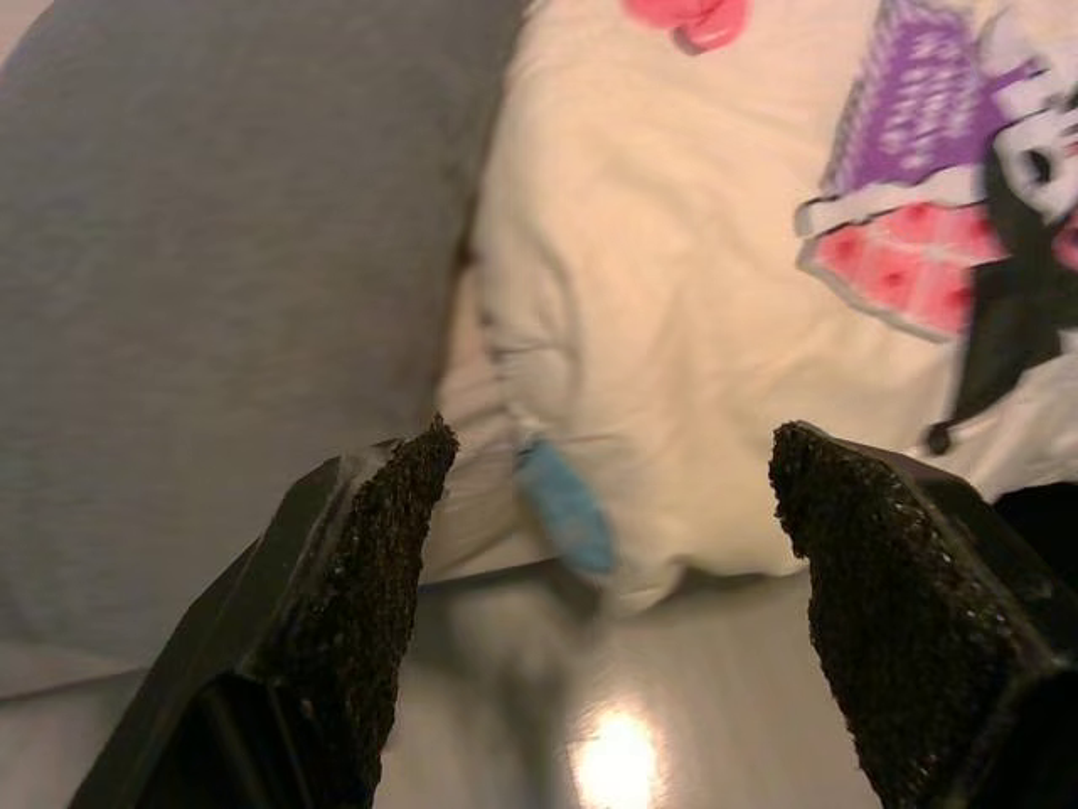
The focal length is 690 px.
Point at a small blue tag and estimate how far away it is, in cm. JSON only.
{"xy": [563, 508], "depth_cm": 32.0}
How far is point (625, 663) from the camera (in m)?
0.685
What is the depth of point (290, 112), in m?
0.264
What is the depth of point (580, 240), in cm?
31.3
